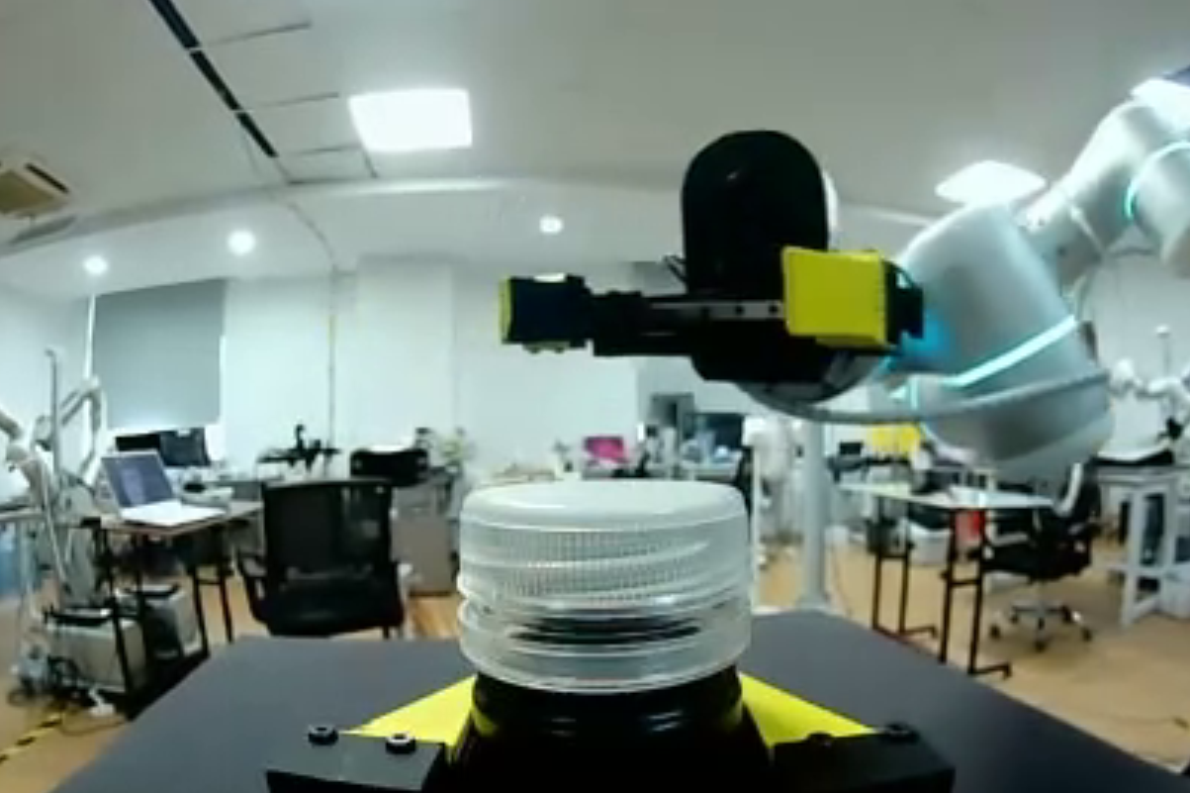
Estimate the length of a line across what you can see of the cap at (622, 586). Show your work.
Real span ≈ 4.5 cm
Edges: (458, 586), (752, 586)
Apparent span = 752 - 458 = 294 px
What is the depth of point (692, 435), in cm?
455.0
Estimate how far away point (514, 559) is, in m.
0.086
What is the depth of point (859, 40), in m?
1.983
